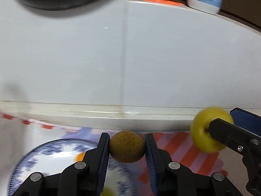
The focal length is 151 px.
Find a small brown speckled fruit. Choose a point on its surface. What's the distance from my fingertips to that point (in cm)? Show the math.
Where the fingertips would meet: pixel (126, 138), depth ≈ 13.1 cm
Small brown speckled fruit: pixel (127, 146), depth ≈ 10.4 cm
Forward = object depth − fingertip depth = 10.4 − 13.1 = -2.7 cm
Right of the fingertips ≈ 0.1 cm
Down from the fingertips ≈ -0.1 cm
Total distance = √(forward² + right² + down²) = √((-2.7)² + 0.1² + (-0.1)²) = 2.7 cm
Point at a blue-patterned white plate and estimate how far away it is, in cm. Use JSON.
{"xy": [31, 163], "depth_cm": 21.6}
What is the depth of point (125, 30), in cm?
20.0
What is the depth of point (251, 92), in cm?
26.6
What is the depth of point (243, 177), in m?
0.21
